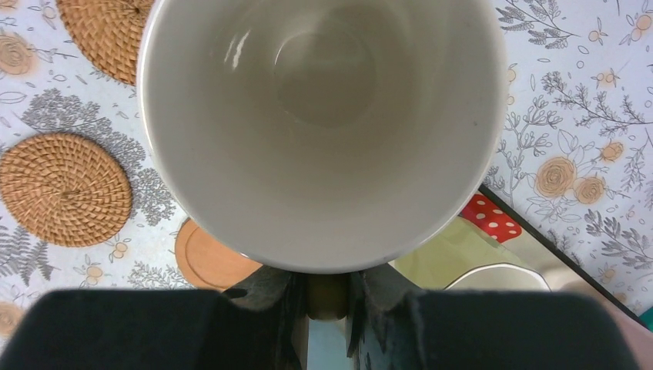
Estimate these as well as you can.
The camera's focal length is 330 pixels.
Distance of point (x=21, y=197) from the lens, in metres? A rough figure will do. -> 0.27
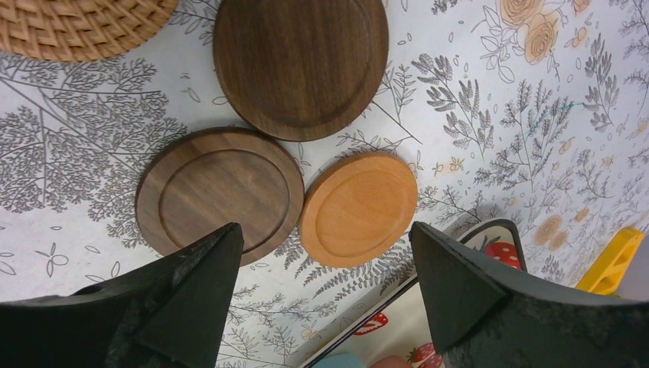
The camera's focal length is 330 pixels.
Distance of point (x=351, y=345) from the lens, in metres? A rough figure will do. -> 0.30
